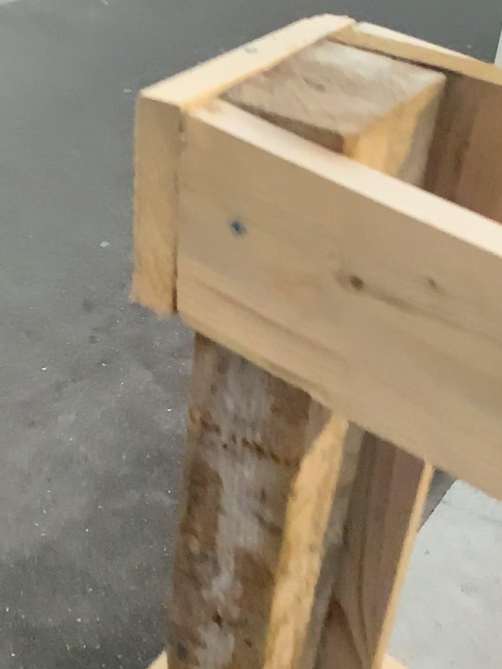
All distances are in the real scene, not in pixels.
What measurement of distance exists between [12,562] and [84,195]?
5.37ft

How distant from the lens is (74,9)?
16.2ft

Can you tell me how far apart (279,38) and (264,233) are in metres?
0.15

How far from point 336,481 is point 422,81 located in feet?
0.84

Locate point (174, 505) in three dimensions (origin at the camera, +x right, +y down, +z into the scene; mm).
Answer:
(-140, 313, 1841)

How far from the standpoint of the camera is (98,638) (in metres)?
1.62

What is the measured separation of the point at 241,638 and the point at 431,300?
0.34 meters

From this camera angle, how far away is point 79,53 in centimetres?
441

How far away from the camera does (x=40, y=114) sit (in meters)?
3.76

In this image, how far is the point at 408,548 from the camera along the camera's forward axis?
1290 mm

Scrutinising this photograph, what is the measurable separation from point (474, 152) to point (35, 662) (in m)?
1.24

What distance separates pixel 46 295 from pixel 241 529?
2010 millimetres

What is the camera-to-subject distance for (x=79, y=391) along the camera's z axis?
2.23m

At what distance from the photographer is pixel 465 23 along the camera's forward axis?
3476mm

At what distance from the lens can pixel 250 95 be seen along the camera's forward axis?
54cm

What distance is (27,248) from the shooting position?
9.25 ft

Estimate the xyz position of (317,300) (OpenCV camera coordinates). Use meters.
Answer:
(0.03, -0.02, 0.52)

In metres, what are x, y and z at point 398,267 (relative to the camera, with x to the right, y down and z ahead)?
(0.07, -0.03, 0.49)
